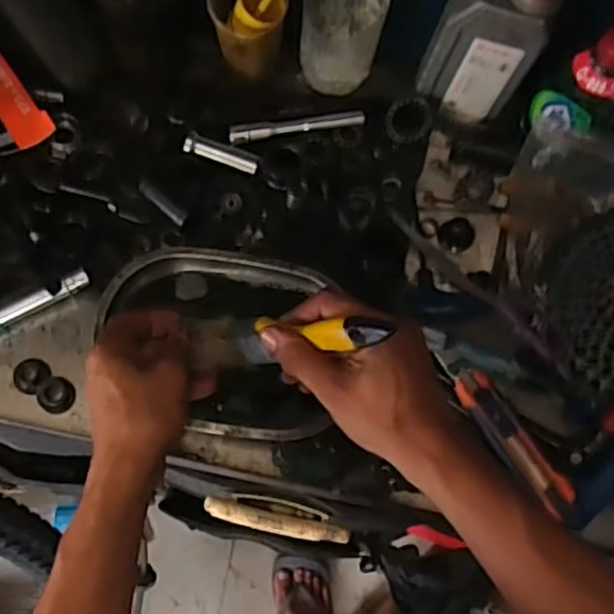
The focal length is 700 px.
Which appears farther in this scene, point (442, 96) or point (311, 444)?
point (442, 96)

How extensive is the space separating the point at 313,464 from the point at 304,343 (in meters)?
0.14

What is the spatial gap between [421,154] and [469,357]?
20.0 centimetres

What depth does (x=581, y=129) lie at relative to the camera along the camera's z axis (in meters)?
0.63

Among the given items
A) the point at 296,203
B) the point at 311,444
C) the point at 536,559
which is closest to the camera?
the point at 536,559

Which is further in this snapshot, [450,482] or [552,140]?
[552,140]

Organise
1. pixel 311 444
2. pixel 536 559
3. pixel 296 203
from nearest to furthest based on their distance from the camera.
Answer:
1. pixel 536 559
2. pixel 311 444
3. pixel 296 203

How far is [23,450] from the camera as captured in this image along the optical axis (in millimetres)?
793

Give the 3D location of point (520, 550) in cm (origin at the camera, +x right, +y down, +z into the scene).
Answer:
(12.3, 14.2, 41.2)

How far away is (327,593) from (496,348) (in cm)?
87.0

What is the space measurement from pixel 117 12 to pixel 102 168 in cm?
13.5

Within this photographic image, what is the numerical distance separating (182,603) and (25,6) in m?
1.12

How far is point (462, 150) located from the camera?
677mm

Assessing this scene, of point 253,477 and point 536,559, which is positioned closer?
point 536,559

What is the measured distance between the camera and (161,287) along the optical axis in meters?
0.60

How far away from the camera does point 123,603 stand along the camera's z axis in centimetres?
39.6

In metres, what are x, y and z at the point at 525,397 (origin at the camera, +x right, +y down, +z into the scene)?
(0.183, 0.078, 0.614)

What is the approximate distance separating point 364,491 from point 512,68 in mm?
370

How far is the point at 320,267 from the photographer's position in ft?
2.02

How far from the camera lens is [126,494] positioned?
1.352ft

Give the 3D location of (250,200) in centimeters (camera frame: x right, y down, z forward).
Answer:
(-5.3, -9.6, 64.4)

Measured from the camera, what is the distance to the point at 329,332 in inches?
18.23

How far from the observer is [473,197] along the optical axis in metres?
0.68
